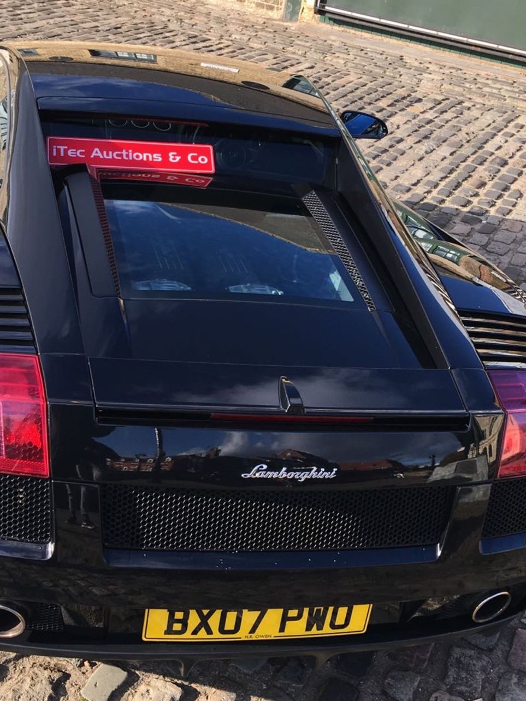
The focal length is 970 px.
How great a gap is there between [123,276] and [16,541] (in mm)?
825

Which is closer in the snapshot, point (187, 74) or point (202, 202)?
point (202, 202)

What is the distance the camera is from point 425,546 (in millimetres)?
2560

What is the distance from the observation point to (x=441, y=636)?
109 inches

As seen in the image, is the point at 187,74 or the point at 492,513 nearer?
the point at 492,513

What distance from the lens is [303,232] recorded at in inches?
125

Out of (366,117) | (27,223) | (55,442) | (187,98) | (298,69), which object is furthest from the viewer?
(298,69)

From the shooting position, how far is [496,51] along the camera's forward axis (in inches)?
542

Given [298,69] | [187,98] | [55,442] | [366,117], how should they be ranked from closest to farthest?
[55,442]
[187,98]
[366,117]
[298,69]

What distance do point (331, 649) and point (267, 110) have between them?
1905mm

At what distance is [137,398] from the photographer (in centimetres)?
228

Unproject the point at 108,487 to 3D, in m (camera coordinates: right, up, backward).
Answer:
(-0.37, -0.33, -2.29)

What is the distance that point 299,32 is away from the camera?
551 inches

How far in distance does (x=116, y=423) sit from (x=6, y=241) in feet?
2.81

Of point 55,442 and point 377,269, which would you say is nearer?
point 55,442

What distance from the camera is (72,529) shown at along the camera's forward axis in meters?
2.31

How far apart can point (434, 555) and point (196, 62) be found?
2383mm

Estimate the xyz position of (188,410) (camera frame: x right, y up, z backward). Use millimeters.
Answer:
(-176, -143, -2290)

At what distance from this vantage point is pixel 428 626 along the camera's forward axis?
277 centimetres

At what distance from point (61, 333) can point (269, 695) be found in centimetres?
140

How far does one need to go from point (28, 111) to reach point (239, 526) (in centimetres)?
163

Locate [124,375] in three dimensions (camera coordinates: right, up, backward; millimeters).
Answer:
(-333, -59, -2321)

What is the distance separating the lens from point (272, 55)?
39.5 ft
